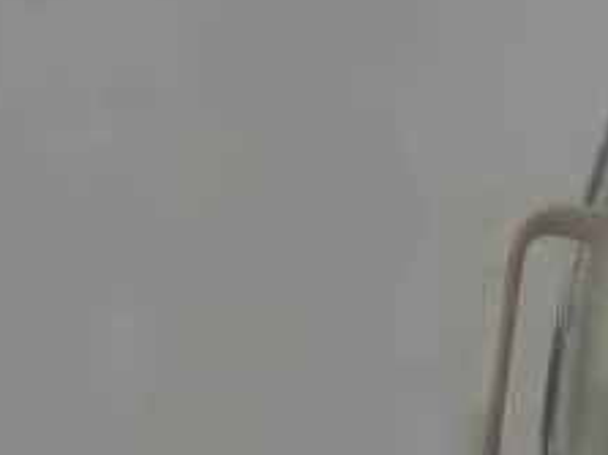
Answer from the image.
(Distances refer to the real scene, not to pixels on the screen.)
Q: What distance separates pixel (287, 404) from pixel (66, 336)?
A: 15.0 centimeters
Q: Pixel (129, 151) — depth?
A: 60.2 centimeters
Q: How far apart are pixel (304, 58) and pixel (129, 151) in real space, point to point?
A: 13.0 centimeters
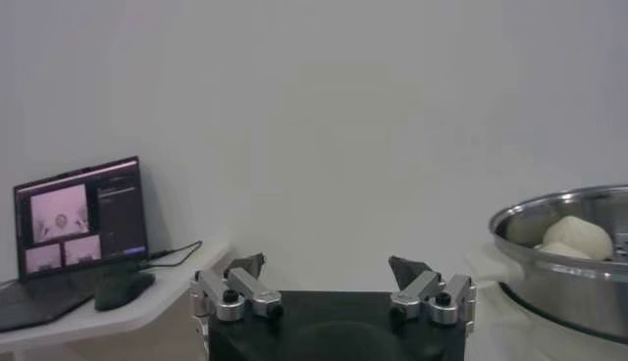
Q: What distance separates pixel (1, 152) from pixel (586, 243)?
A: 127.3 centimeters
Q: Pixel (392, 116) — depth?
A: 71.3 centimeters
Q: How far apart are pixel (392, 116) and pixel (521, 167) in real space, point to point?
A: 29.4 centimeters
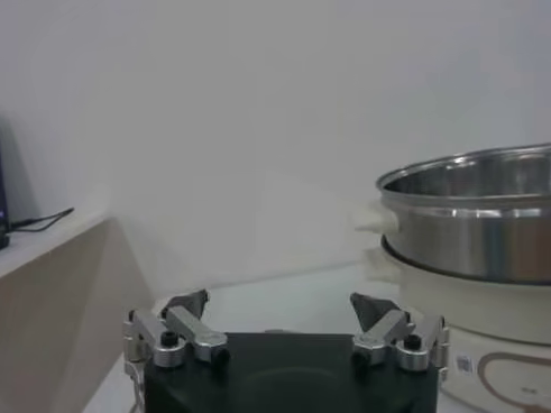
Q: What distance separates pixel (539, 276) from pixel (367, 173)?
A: 46.7 centimeters
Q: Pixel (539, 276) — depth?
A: 29.6 centimeters
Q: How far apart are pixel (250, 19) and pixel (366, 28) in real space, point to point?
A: 22.0 centimeters
